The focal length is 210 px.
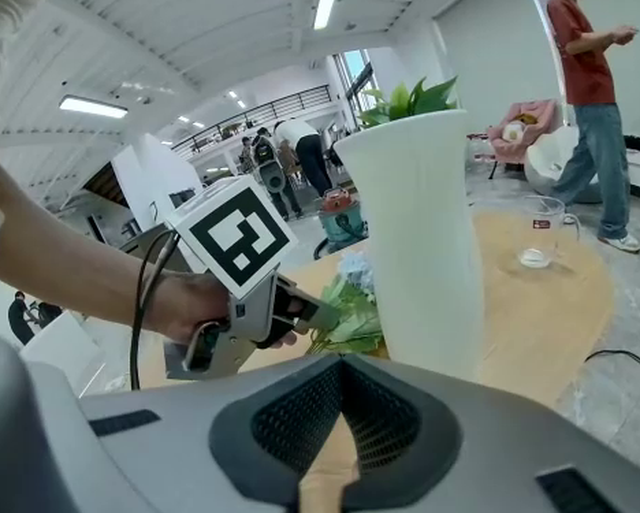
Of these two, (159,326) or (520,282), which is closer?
(159,326)

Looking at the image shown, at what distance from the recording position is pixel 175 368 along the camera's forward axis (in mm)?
144

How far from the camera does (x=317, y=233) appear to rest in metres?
2.208

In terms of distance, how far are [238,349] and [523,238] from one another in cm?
50.2

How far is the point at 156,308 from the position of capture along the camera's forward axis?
0.467ft

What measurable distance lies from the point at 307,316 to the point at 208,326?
93 millimetres

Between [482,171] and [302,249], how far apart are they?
2.583 metres

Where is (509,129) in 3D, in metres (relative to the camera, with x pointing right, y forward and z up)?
(1.926, 1.404, 1.334)

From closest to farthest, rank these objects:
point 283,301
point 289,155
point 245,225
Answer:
point 245,225, point 283,301, point 289,155

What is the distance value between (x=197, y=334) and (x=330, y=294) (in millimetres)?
158

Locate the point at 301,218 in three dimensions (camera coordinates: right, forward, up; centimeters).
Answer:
(-28.1, 306.0, 57.1)

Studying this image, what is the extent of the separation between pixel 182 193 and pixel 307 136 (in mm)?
3519

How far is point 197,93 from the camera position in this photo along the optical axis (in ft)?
10.337

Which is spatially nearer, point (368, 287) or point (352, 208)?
point (368, 287)

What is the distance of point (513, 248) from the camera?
0.292m

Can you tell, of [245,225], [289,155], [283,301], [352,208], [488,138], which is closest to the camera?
[245,225]

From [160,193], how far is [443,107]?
488.1 centimetres

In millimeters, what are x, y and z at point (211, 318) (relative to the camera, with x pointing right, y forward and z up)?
(-91, 162, -51)

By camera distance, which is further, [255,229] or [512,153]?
[512,153]

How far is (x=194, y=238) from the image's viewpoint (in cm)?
12.0

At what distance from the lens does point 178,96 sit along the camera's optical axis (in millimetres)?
2898

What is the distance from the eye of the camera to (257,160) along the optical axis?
270.2 centimetres

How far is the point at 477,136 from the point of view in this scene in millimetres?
2285
